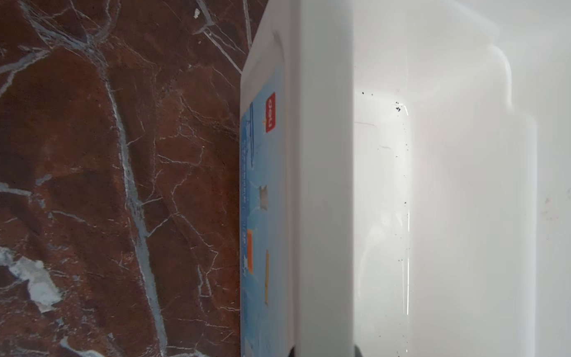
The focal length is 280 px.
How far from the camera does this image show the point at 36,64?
20.3 cm

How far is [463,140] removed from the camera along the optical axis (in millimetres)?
243

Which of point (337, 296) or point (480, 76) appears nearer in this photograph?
point (337, 296)

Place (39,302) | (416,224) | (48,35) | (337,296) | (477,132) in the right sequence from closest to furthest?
1. (337,296)
2. (39,302)
3. (48,35)
4. (477,132)
5. (416,224)

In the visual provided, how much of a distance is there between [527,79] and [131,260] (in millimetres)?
316

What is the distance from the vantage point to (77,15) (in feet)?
0.72

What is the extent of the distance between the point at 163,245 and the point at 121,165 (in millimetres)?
59

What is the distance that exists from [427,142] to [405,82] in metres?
0.06

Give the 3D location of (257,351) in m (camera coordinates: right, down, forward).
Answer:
(-0.016, 0.097, 0.163)

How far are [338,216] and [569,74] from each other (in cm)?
22.5

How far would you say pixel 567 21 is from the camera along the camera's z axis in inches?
6.60

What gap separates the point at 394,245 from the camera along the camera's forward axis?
0.842ft

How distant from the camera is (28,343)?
0.18 meters

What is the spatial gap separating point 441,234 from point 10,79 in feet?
1.11

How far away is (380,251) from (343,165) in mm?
213

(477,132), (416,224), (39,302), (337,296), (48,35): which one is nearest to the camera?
(337,296)

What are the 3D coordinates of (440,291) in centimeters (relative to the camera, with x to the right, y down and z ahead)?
(15.4, 10.5, 24.9)

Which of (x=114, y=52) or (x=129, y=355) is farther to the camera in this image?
(x=114, y=52)

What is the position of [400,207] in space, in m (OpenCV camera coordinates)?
(0.115, 0.027, 0.263)

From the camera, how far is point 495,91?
0.21 metres

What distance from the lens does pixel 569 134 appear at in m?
0.18

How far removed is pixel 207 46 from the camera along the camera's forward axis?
0.860 feet

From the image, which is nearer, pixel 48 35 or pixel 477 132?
pixel 48 35
